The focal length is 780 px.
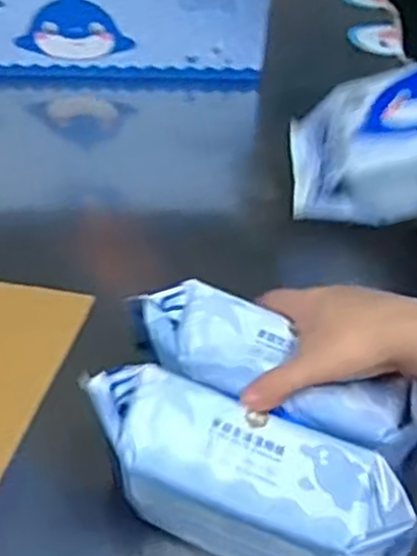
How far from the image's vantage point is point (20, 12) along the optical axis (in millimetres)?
855

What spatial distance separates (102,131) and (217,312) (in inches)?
20.31

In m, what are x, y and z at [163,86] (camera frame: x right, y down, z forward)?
(-0.054, -0.228, 0.940)

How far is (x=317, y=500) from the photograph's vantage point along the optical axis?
43.5 cm

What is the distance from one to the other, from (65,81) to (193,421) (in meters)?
0.579

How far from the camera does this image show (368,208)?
26.11 inches

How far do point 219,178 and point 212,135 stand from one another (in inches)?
2.75

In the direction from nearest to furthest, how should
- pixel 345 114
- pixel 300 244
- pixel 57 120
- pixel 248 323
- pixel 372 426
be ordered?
pixel 372 426 < pixel 248 323 < pixel 345 114 < pixel 300 244 < pixel 57 120

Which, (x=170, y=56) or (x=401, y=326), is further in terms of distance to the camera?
(x=170, y=56)

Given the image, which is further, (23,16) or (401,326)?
(23,16)

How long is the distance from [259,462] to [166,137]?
624 mm

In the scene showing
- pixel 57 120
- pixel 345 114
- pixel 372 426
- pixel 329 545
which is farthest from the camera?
pixel 57 120

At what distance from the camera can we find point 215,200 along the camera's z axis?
3.495ft

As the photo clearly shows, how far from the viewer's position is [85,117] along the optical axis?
37.72 inches

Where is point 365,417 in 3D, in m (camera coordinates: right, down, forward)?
(0.095, 0.085, 0.475)

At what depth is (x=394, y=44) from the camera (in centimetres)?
103.5

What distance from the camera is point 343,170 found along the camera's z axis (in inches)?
25.21

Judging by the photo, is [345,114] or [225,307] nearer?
[225,307]

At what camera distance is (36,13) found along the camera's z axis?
860 mm

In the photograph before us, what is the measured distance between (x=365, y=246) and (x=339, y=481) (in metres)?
0.395

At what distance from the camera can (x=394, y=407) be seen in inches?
19.07

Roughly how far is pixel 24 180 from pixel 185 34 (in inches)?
13.36

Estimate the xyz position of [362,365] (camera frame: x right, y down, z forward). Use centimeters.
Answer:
(9.0, 5.1, 45.6)
